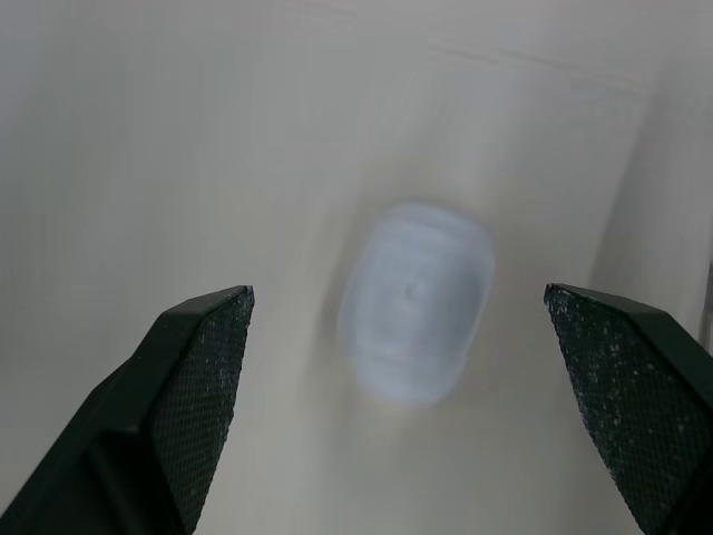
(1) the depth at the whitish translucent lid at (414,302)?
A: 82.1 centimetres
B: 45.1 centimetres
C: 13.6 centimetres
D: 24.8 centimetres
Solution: C: 13.6 centimetres
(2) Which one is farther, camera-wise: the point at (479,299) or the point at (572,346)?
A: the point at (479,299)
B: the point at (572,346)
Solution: A: the point at (479,299)
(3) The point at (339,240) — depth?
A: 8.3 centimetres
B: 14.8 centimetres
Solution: B: 14.8 centimetres
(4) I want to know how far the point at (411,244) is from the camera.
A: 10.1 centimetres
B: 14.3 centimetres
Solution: B: 14.3 centimetres
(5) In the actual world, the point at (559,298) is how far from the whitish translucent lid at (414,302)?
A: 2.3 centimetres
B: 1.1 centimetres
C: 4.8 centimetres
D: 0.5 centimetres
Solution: C: 4.8 centimetres
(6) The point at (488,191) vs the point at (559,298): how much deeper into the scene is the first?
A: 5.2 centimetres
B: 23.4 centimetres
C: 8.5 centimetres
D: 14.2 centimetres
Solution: A: 5.2 centimetres
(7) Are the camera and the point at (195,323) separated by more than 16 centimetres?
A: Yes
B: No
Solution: B: No
